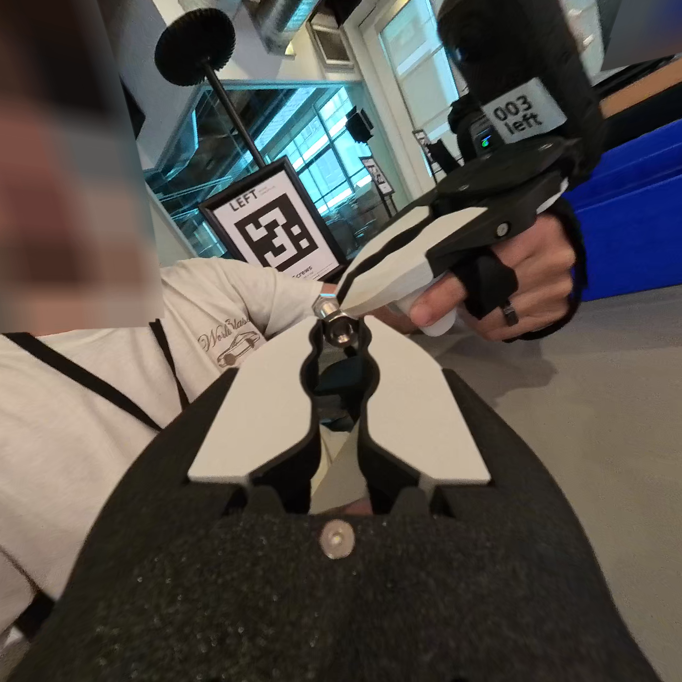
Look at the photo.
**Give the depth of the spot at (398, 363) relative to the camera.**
I'd say 9.7 centimetres.

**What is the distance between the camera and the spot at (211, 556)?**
That's 4.7 centimetres.

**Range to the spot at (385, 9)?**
Its depth is about 364.4 centimetres.

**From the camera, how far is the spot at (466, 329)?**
38.4 centimetres, roughly.

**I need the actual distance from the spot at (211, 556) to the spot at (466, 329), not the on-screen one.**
Roughly 39.0 centimetres.

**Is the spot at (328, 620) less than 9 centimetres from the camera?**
Yes

